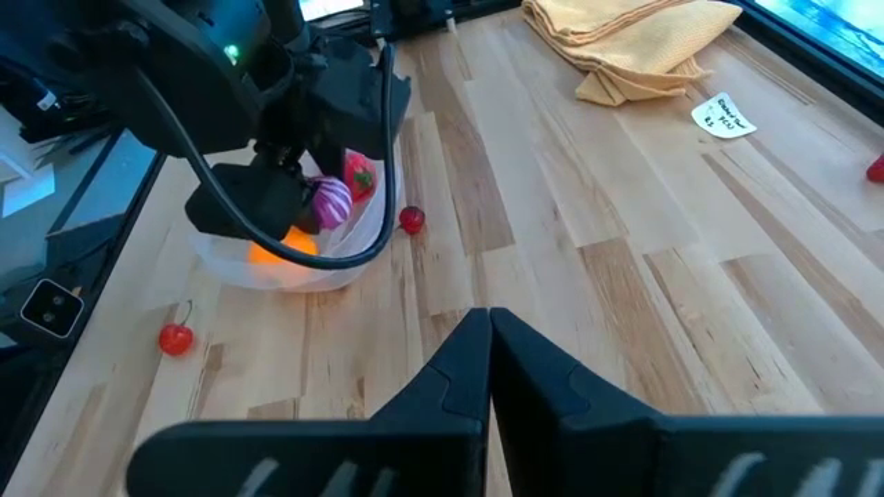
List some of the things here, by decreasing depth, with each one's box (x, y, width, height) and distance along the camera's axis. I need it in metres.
- yellow cloth: [522, 0, 220, 106], 0.506 m
- white paper tag: [691, 92, 66, 46], 0.426 m
- red object: [399, 206, 26, 29], 0.398 m
- red cherry: [159, 323, 34, 33], 0.361 m
- translucent plastic bowl: [189, 156, 213, 137], 0.356 m
- purple striped ball: [311, 177, 41, 52], 0.273 m

